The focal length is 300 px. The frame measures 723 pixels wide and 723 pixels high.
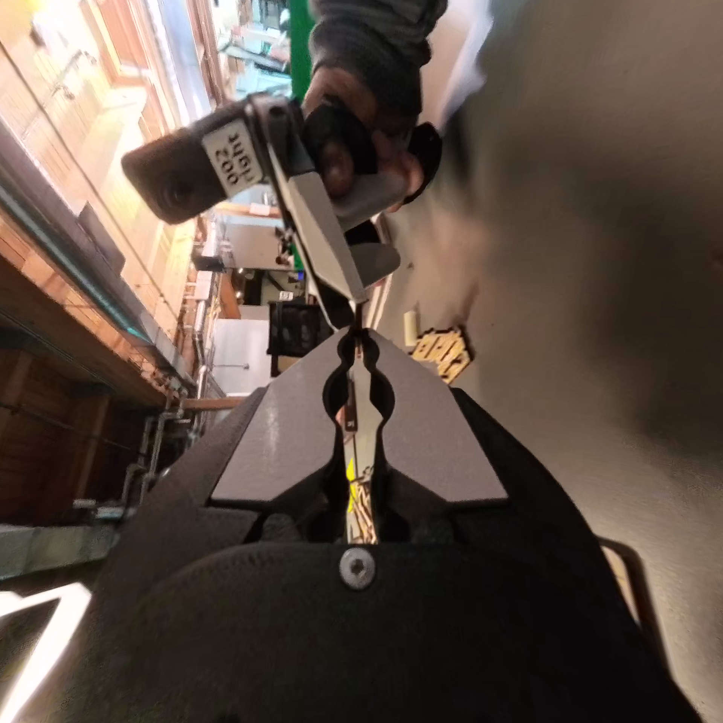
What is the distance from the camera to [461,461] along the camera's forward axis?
7.3 cm

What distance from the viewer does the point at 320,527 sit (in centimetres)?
47.0

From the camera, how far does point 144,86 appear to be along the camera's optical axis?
14.929 feet

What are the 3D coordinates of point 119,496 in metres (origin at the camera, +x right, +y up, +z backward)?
(-3.290, -1.844, -4.131)

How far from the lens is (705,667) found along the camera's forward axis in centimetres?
7.1

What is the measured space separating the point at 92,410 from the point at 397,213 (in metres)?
4.775

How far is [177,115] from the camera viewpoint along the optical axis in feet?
16.036

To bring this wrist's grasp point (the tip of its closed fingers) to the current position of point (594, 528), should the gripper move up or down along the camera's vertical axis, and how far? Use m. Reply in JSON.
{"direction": "down", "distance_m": 0.069}

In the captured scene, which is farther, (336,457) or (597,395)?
(597,395)

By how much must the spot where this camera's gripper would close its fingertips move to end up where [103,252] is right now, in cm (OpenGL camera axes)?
(-245.2, 101.7, -272.9)

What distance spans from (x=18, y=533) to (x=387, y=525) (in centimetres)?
347.6

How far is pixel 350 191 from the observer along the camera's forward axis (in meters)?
0.147

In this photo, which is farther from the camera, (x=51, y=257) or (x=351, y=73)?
(x=51, y=257)

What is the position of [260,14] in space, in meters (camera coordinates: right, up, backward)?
(-1.503, 5.184, -4.527)

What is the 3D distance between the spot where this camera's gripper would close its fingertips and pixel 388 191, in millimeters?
69

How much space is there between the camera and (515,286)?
134 millimetres

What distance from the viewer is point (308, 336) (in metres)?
2.309

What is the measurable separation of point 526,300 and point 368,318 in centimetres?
26.2

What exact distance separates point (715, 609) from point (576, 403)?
5.6cm

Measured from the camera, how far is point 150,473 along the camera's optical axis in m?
4.207

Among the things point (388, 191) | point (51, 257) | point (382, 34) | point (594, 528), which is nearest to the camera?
point (594, 528)

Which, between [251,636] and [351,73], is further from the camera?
[351,73]

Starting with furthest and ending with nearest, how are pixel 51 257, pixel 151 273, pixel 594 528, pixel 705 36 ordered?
1. pixel 151 273
2. pixel 51 257
3. pixel 594 528
4. pixel 705 36

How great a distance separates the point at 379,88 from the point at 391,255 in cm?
9.4

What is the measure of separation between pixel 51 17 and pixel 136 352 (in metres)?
3.649

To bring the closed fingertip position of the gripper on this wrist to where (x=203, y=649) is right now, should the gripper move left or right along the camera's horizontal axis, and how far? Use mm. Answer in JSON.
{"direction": "left", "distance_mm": 22}

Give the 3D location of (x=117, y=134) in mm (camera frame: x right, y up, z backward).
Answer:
(-3211, 2983, -3994)
